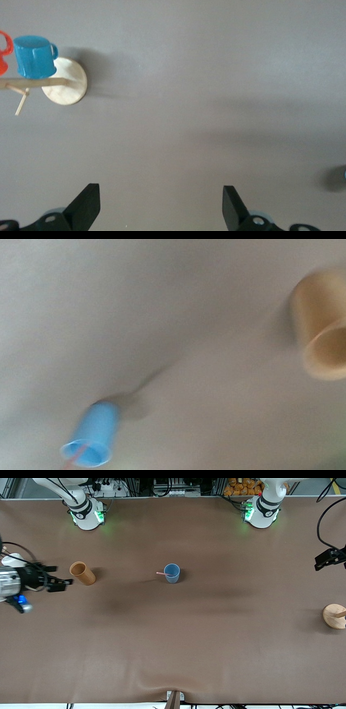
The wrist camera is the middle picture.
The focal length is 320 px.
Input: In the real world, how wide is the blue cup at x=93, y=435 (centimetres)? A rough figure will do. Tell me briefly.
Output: The span of the blue cup at x=93, y=435 from edge to edge is 7 cm.
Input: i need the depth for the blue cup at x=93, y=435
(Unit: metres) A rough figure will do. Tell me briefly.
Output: The blue cup at x=93, y=435 is at a depth of 0.56 m.
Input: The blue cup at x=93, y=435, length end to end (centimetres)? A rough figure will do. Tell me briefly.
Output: Judging from the image, the blue cup at x=93, y=435 is about 13 cm long.
